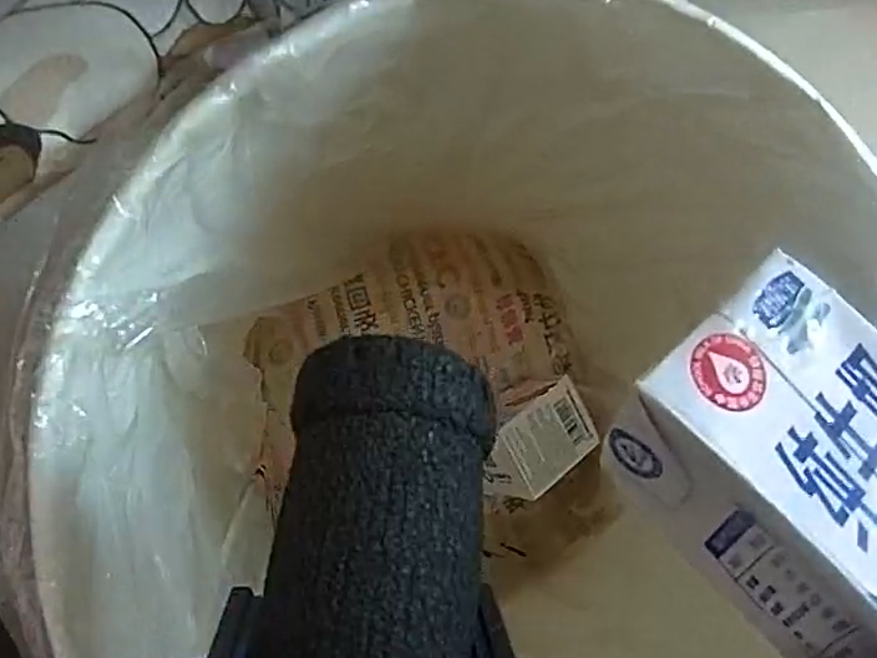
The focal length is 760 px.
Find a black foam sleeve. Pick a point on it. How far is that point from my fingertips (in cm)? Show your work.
Where the fingertips would meet: at (365, 622), depth ≈ 13.1 cm
Black foam sleeve: at (375, 566), depth ≈ 10.0 cm
Ahead = object depth − fingertip depth = 10.0 − 13.1 = -3.1 cm
Right of the fingertips ≈ 0.1 cm
Down from the fingertips ≈ -1.6 cm
Distance = √(ahead² + right² + down²) = √((-3.1)² + 0.1² + (-1.6)²) = 3.5 cm
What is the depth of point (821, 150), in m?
0.16
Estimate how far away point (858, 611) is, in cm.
10.2
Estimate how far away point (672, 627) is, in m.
0.29
